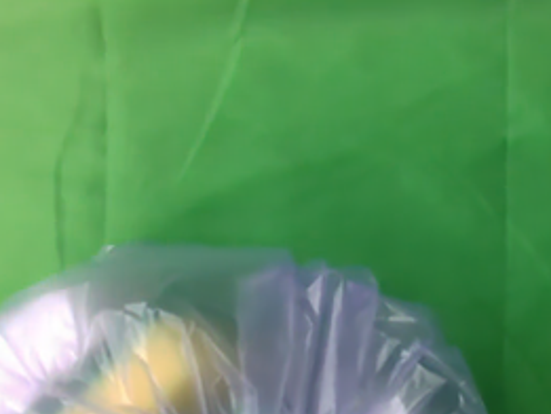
### Between point column 520, row 341 and point column 381, row 404, which is nearer the lens? Format: JSON
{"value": "point column 381, row 404"}

### Between point column 334, row 322 and point column 520, row 341, what's the distance in cm? No need to be exact. Format: JSON
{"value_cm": 12}

### what is distance of point column 252, row 343 to the camera
Report lengths in cm. No need to be exact. Format: JSON
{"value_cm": 33}

### Could you work out the distance between point column 252, row 343 and point column 381, row 404 in cm? No need to be exact. Format: JSON
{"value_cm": 6}

### Estimate depth: point column 334, row 322. Report lengths in cm. No need to be exact. Format: JSON
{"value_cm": 35}

